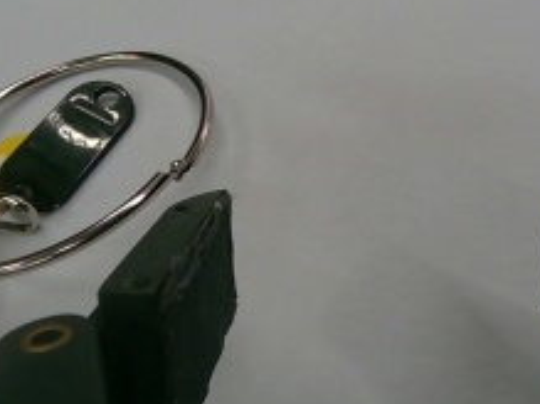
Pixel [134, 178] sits 0.16 meters from the camera.
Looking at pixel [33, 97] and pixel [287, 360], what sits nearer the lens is pixel [287, 360].
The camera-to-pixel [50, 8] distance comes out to 0.21 meters.
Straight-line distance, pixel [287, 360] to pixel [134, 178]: 0.07 meters.
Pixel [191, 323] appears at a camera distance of 0.08 meters.
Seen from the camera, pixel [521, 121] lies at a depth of 0.14 meters.
